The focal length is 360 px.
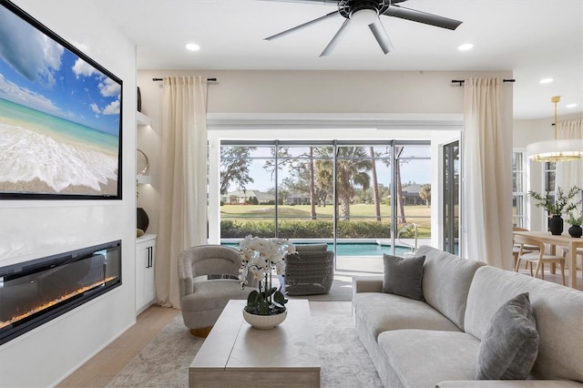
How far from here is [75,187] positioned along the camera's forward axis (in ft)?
9.04

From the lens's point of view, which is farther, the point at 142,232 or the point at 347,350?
the point at 142,232

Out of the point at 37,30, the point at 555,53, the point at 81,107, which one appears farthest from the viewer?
the point at 555,53

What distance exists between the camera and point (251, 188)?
1016 centimetres

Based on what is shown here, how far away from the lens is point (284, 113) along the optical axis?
4699 millimetres

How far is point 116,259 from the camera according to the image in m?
3.46

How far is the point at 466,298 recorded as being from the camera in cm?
251

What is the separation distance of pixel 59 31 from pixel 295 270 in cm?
360

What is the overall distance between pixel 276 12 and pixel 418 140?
17.9ft

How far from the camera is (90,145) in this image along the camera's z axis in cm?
297

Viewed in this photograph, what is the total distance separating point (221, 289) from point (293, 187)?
743 centimetres

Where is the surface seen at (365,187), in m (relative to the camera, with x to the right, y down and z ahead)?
(2.23, -0.21, 10.69)

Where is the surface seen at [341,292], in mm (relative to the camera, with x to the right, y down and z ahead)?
(726, 1445, 5195)

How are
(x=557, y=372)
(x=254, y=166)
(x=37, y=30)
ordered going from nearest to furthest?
(x=557, y=372)
(x=37, y=30)
(x=254, y=166)

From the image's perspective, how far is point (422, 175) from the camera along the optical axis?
959cm

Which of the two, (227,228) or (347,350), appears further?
(227,228)

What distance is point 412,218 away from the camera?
30.9 feet

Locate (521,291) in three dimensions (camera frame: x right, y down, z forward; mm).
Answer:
(1254, 529, 1937)

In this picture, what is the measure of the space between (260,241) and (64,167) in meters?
1.57

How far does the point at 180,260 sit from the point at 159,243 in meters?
1.14

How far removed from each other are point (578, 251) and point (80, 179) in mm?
6416

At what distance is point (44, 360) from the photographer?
2.43 metres
